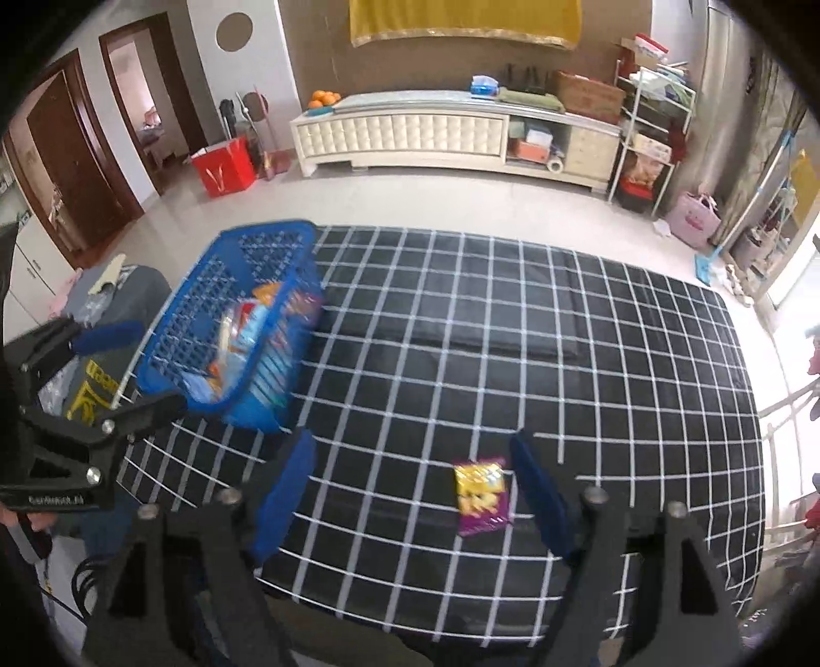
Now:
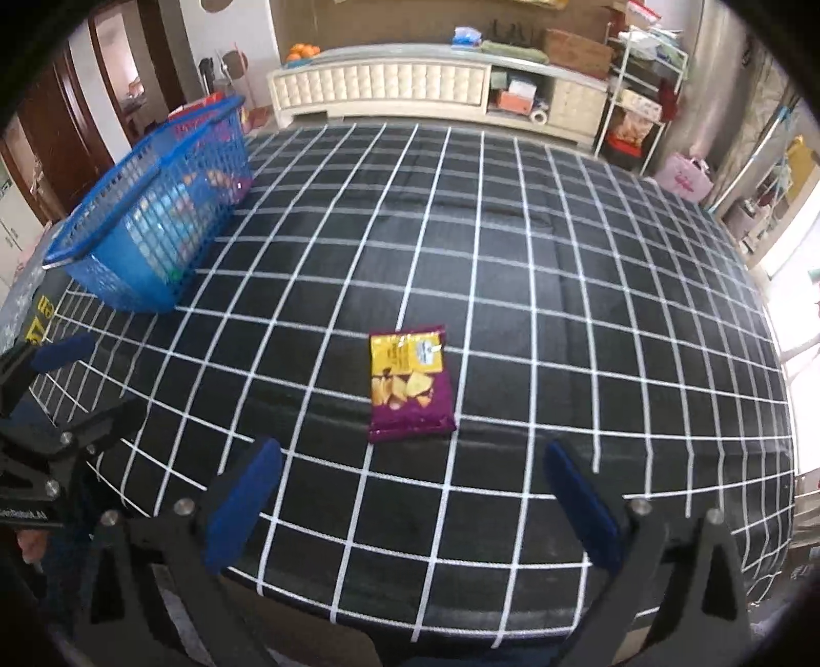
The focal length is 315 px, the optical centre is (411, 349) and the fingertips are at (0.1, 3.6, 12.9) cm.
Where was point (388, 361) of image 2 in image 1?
[469, 486]
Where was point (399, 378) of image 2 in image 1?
[477, 496]
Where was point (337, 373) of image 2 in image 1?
[433, 492]
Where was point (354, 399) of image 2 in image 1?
[446, 509]
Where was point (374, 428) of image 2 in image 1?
[462, 527]
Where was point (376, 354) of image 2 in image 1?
[461, 481]
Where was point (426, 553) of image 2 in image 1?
[491, 595]
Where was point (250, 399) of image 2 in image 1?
[372, 511]
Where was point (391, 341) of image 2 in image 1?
[470, 472]
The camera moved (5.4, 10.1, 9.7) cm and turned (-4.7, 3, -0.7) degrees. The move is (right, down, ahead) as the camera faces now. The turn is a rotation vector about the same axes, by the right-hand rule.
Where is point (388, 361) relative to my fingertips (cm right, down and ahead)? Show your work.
Same point in image 1: (469, 486)
Lens distortion: too large to triangulate
Depth ≈ 19.5 cm
Right of the camera = (x − centre x) × depth / focal length = (388 − 411) × 19.5 / 315 = -1.4 cm
Down from the camera = (y − centre y) × depth / focal length = (361 − 349) × 19.5 / 315 = 0.7 cm
From the fingertips = (right, down, depth) − fingertips = (-1.4, 0.7, 19.5) − (0.1, 3.6, 12.9) = (-1.5, -2.9, 6.6) cm
Between the fingers? no
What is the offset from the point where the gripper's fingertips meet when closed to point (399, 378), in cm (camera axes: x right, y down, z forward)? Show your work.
Same point in image 1: (477, 496)
Lens distortion: too large to triangulate
Depth ≈ 18.9 cm
Right of the camera = (x − centre x) × depth / focal length = (399 − 411) × 18.9 / 315 = -0.7 cm
Down from the camera = (y − centre y) × depth / focal length = (378 − 349) × 18.9 / 315 = 1.7 cm
From the fingertips = (right, down, depth) − fingertips = (-0.7, 1.7, 18.9) − (0.1, 3.6, 12.9) = (-0.8, -1.9, 6.0) cm
Between the fingers? no
